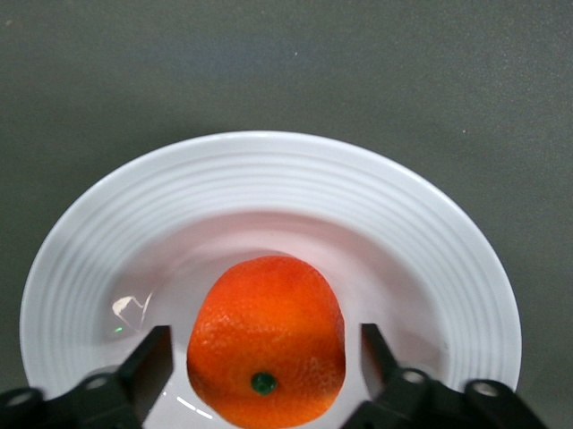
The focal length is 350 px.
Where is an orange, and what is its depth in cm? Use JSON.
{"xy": [265, 350], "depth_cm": 12.2}
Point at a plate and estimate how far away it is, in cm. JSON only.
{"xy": [130, 261], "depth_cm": 14.9}
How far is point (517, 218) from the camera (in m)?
0.17
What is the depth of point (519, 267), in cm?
17.3
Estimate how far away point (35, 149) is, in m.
0.16
